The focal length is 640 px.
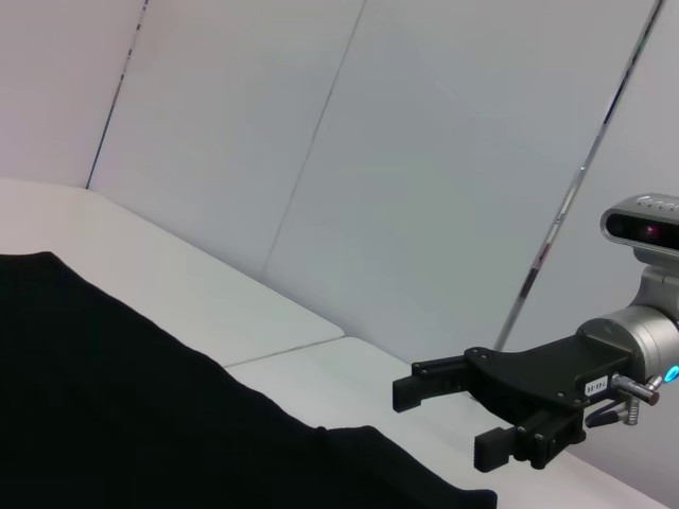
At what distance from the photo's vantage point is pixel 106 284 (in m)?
0.75

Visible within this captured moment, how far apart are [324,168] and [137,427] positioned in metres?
0.56

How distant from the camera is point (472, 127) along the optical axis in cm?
87.5

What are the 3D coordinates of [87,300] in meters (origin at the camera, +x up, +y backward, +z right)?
(-0.045, -0.677, -0.254)

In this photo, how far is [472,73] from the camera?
873 mm

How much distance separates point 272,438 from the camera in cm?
55.0

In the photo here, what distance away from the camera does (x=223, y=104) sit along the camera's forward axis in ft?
3.40

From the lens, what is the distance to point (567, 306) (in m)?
0.83

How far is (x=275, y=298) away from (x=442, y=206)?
0.932ft

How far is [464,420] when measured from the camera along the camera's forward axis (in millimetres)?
795

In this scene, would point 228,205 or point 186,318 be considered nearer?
point 186,318

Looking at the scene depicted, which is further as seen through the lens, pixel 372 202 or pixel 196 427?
pixel 372 202

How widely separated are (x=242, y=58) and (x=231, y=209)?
0.24 meters

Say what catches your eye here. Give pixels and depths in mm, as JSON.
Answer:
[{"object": "shirt", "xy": [126, 403], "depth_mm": 520}]

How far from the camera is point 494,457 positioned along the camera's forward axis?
38.0 cm

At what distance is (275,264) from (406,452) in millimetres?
456

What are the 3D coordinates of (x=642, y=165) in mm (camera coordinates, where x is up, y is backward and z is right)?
(111, -790, 375)

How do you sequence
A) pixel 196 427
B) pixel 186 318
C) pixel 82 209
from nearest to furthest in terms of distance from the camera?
pixel 196 427, pixel 186 318, pixel 82 209
